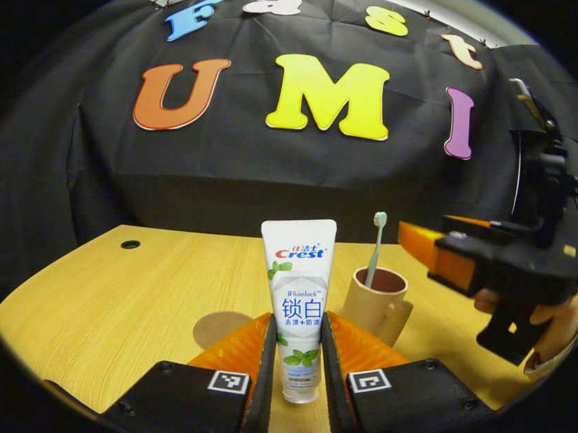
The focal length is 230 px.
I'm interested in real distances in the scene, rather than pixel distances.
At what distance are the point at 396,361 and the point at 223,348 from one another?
0.087 meters

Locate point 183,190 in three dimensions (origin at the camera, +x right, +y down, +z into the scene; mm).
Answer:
(-287, -82, 550)

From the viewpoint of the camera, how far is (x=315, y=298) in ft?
0.388

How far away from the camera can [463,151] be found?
556 millimetres

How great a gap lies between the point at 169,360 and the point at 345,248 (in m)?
0.512

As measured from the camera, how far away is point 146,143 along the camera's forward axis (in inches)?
19.84

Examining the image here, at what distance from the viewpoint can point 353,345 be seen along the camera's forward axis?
0.094 metres

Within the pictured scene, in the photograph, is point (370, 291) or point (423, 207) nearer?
point (370, 291)

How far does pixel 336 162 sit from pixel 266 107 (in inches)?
10.16

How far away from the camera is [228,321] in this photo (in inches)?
10.41

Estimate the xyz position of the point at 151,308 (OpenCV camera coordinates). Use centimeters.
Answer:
(-20.6, 15.1, 25.6)

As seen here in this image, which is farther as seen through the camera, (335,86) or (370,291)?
(335,86)

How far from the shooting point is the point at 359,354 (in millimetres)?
85

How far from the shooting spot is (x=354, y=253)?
550 mm

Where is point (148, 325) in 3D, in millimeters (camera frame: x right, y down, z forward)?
(-193, 162, 221)

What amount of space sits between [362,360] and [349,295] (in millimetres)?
167

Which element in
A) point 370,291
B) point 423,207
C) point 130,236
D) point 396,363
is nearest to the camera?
point 396,363

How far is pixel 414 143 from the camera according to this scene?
571 millimetres

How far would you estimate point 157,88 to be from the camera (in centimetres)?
46.8

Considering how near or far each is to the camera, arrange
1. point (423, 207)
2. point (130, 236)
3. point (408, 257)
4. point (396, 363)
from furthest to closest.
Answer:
point (423, 207)
point (408, 257)
point (130, 236)
point (396, 363)

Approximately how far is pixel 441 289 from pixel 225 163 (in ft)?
2.075

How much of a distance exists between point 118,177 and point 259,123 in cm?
45.3

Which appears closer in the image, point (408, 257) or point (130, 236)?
point (130, 236)
